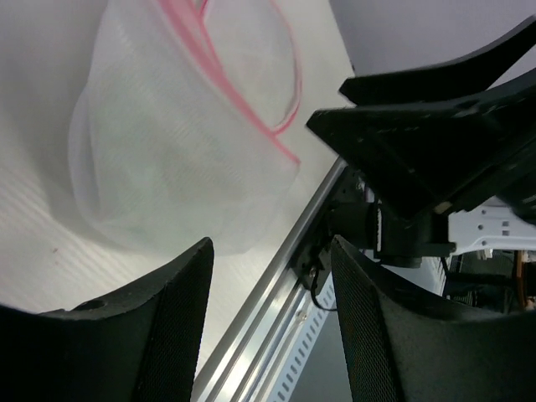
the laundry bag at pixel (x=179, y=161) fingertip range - 7 inches
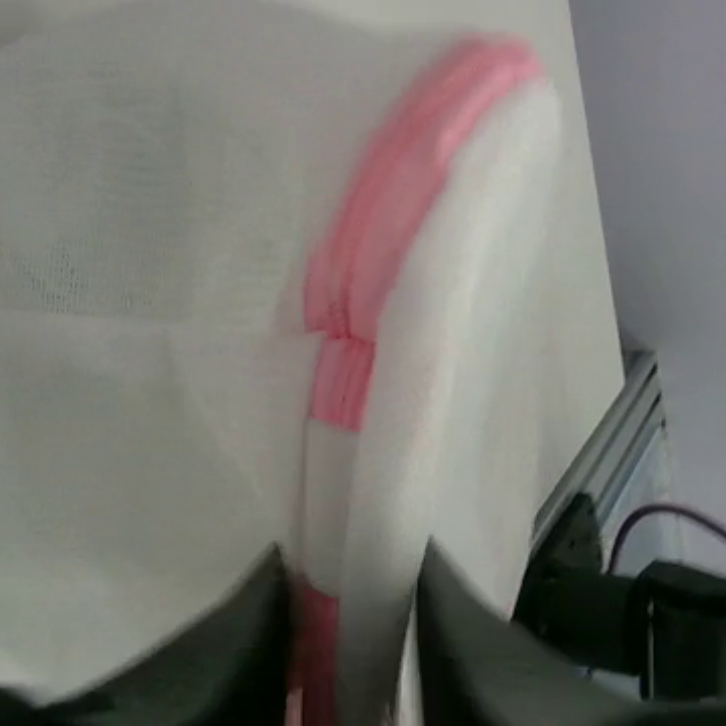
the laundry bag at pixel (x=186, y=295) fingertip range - 3 inches
